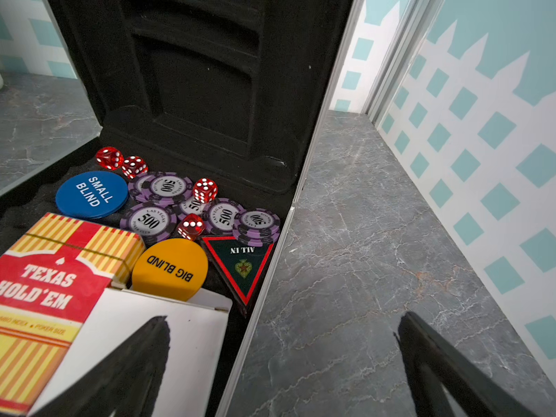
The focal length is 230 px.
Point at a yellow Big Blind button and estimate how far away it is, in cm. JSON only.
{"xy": [171, 267], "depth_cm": 16.6}
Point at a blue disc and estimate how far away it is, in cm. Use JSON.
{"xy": [92, 194], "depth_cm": 19.4}
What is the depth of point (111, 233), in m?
0.159
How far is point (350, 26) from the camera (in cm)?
13.7
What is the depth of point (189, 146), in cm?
22.2
